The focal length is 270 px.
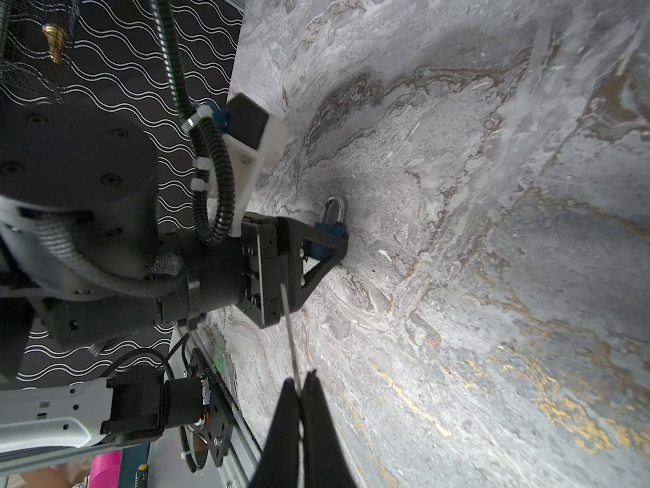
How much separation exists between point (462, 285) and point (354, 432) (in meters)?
0.14

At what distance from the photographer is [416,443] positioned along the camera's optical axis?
7.30 inches

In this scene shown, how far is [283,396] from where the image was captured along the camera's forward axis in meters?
0.08

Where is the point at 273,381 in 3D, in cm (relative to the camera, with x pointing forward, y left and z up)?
(31.5, 6.1, -14.9)

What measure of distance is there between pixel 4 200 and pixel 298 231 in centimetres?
14.5

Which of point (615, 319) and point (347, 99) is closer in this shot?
point (615, 319)

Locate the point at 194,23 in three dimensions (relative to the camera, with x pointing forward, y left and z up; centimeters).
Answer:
(59.8, 30.5, 48.1)

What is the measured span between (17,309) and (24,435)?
26.3 cm

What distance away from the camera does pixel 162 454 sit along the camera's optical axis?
57.3 centimetres

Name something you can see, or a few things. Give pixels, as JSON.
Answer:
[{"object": "key", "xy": [291, 338]}]

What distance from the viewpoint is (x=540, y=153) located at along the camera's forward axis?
15.7 cm

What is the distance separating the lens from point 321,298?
27.3 cm

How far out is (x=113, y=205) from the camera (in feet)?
0.30

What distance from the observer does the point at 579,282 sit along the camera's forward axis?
14.0 cm

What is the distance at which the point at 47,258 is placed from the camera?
9.1 cm

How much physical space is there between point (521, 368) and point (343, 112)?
0.24 m

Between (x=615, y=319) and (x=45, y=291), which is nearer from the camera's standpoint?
(x=45, y=291)

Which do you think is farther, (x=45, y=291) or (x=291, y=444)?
(x=45, y=291)
